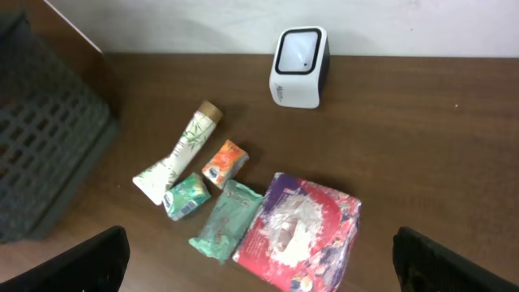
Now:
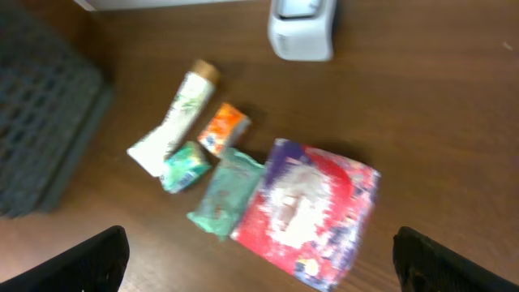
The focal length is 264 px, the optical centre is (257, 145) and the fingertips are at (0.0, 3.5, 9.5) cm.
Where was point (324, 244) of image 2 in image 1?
[317, 263]
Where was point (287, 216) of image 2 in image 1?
[284, 238]
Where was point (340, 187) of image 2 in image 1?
[330, 214]
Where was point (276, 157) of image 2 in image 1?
[275, 188]
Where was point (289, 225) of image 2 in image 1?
[286, 246]
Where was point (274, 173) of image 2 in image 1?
[273, 202]
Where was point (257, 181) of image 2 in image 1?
[256, 209]
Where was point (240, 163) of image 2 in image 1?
[240, 193]
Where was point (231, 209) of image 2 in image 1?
[231, 235]
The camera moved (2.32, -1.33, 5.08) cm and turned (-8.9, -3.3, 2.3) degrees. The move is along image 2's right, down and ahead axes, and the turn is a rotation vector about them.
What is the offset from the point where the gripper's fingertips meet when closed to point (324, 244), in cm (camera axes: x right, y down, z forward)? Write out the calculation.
Same point in image 1: (317, 263)
Lens distortion: small
Without the rotation = (317, 263) rotated by (8.9, 3.3, -2.3) degrees = (333, 215)
Disparity in y = 215 − 244 = -29 px
Pixels from centre = 215 − 145 = 70 px
Depth = (focal length × move down − pixels from centre × move ahead) / disparity = (264 × (-1.33) − 70 × 5.08) / (-29) = (-351.12 − 355.6) / (-29) = -706.72 / (-29) = 24.4 cm
Right of the camera ≈ 6.3 cm
Down from the camera ≈ 9.3 cm
Offset = (right, down, depth) − fingertips = (6.3, 9.3, 24.4) − (0.0, 3.5, 9.5) = (6.3, 5.8, 14.9) cm
Would closing now pinch that exact spot? no
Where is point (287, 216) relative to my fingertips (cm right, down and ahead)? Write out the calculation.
Same point in image 1: (284, 238)
Lens distortion: small
Without the rotation = (284, 238) rotated by (8.9, 3.3, -2.3) degrees = (301, 193)
Disparity in y = 193 − 216 = -23 px
Pixels from centre = 193 − 145 = 48 px
Depth = (focal length × move down − pixels from centre × move ahead) / disparity = (264 × (-1.33) − 48 × 5.08) / (-23) = (-351.12 − 243.84) / (-23) = -594.96 / (-23) = 25.9 cm
Right of the camera = (x − centre x) × depth / focal length = (287 − 257) × 25.9 / 264 = 2.9 cm
Down from the camera = (y − centre y) × depth / focal length = (216 − 145) × 25.9 / 264 = 7.0 cm
Offset = (right, down, depth) − fingertips = (2.9, 7.0, 25.9) − (0.0, 3.5, 9.5) = (2.9, 3.5, 16.4) cm
Would closing now pinch that exact spot? no
